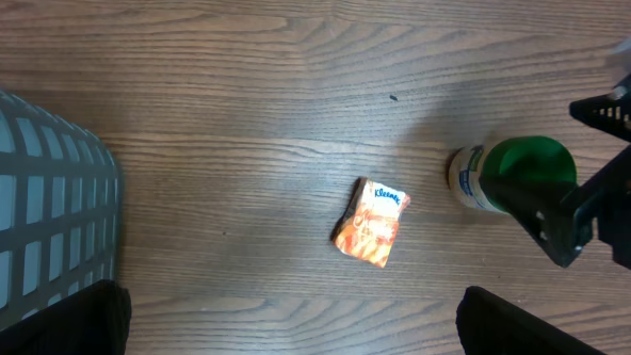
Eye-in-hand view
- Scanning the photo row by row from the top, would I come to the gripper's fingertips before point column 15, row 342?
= Yes.
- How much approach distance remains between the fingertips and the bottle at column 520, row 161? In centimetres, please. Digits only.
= 18.3
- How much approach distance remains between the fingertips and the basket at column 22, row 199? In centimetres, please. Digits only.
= 7.7
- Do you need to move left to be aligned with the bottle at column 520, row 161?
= No.
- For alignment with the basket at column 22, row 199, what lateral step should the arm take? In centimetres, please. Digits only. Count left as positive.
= +13.2
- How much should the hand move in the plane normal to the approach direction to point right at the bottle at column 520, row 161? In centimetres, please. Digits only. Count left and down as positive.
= (-18.4, +3.6)
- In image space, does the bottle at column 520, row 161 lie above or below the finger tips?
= Above.
